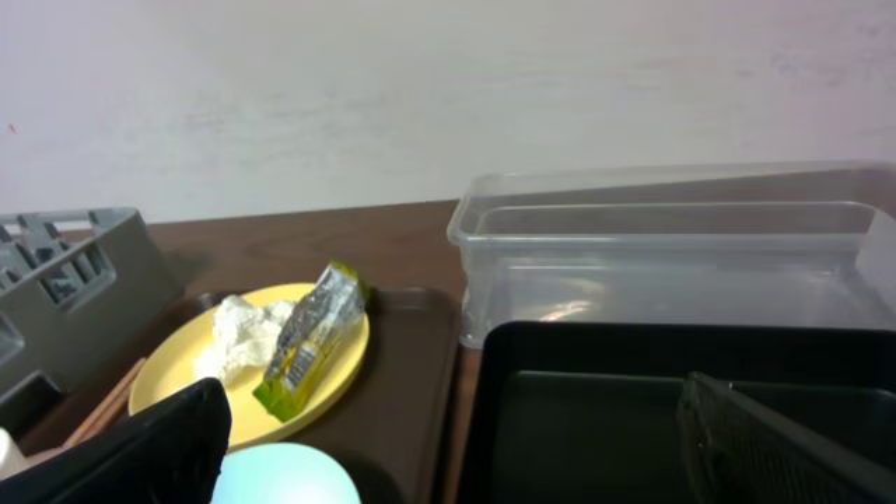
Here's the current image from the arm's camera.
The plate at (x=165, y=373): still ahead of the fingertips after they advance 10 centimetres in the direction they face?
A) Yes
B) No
A
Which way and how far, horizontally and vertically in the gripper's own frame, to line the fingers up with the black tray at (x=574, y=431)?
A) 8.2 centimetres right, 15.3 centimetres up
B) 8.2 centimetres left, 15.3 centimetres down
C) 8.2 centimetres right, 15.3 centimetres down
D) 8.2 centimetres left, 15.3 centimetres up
C
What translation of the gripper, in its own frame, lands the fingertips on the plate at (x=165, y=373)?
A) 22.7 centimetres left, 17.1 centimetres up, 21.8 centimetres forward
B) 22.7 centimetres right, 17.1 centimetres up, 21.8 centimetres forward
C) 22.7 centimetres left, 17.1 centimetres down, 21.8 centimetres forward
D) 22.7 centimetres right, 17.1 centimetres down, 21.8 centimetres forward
C
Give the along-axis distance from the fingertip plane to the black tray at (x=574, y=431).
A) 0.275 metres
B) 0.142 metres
B
